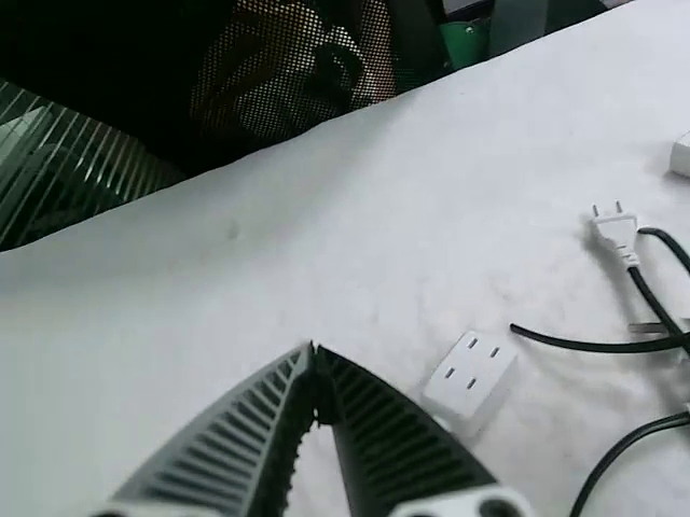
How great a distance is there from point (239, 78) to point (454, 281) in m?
0.297

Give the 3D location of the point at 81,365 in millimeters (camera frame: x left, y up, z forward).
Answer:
(206, -83, 380)

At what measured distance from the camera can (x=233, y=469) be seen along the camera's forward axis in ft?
0.276

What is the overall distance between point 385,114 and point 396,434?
1.305 ft

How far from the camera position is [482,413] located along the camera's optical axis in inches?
8.68

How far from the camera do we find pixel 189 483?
0.264ft

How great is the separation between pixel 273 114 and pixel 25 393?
12.75 inches

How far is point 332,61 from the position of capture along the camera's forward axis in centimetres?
46.6

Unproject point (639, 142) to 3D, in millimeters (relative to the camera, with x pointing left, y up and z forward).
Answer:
(-189, 75, 315)

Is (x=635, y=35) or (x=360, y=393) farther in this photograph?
(x=635, y=35)

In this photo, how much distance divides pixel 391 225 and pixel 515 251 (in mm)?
92

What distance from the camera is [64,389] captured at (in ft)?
1.215

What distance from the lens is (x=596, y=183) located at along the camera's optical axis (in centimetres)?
30.7

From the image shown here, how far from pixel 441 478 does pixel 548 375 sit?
0.179m

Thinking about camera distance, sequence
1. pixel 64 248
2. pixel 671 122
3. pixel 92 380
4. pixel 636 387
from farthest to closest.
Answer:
1. pixel 64 248
2. pixel 92 380
3. pixel 671 122
4. pixel 636 387

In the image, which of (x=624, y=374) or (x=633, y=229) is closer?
(x=624, y=374)

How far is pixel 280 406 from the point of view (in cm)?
10.0

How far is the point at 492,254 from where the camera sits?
0.301 metres

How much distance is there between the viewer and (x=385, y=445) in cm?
9.0

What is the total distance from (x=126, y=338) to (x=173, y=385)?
78 mm

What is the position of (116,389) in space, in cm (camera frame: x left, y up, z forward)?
(16.4, -9.3, 34.9)

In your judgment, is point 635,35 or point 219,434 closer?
point 219,434

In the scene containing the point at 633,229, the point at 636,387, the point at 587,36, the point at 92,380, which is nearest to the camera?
the point at 636,387
